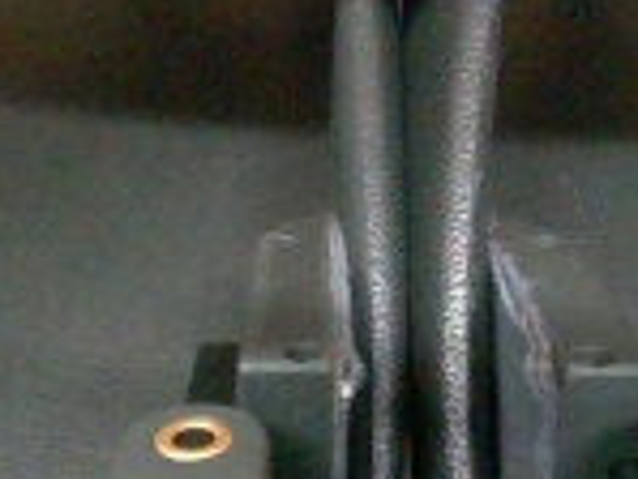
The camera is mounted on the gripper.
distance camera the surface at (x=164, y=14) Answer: 0.18 m
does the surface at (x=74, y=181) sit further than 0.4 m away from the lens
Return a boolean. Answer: false
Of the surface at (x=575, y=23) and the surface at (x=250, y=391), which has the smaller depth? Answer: the surface at (x=250, y=391)
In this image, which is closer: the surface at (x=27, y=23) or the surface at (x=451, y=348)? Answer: the surface at (x=451, y=348)
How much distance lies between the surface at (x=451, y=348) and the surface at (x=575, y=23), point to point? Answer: 0.11 m
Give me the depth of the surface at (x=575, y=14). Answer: 0.18 m
